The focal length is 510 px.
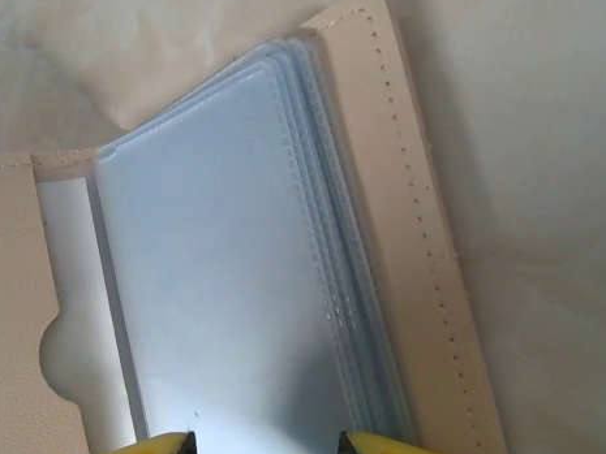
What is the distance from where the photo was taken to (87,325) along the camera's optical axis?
129mm

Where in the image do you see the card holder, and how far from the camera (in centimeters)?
(409,233), 9.3 centimeters

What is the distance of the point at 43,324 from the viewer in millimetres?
121

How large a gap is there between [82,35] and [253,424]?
0.392ft

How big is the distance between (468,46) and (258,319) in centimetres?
6.2

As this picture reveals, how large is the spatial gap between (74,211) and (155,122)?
1.39 inches

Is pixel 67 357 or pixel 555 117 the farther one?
pixel 67 357

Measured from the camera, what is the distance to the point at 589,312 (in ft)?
0.26

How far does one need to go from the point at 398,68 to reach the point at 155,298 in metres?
0.07

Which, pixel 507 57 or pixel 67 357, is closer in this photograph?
pixel 507 57

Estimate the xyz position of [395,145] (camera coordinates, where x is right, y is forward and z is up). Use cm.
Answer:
(1.6, 9.3, 1.4)

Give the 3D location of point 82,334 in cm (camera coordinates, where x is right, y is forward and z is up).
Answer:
(-5.7, 12.8, -2.8)

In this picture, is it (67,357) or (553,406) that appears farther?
(67,357)

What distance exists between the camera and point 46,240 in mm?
127

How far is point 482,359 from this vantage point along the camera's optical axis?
0.09 m

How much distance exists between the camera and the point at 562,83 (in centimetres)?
8.3

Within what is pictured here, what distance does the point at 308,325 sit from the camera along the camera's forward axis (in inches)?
3.80

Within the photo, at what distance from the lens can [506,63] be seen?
3.43 inches
